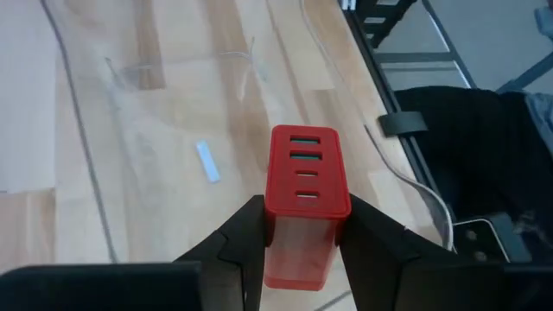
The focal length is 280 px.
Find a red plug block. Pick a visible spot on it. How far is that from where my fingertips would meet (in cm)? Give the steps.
Where the fingertips would meet: at (304, 207), depth: about 11.0 cm
Red plug block: at (308, 204), depth: about 9.1 cm
Ahead = object depth - fingertip depth = 9.1 - 11.0 = -1.9 cm
Right of the fingertips: about 0.0 cm
Down from the fingertips: about -0.4 cm
Total distance = sqrt(ahead^2 + right^2 + down^2) = sqrt((-1.9)^2 + 0.0^2 + (-0.4)^2) = 1.9 cm
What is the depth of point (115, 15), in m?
0.283
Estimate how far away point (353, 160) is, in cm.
28.7
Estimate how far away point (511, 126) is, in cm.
67.0
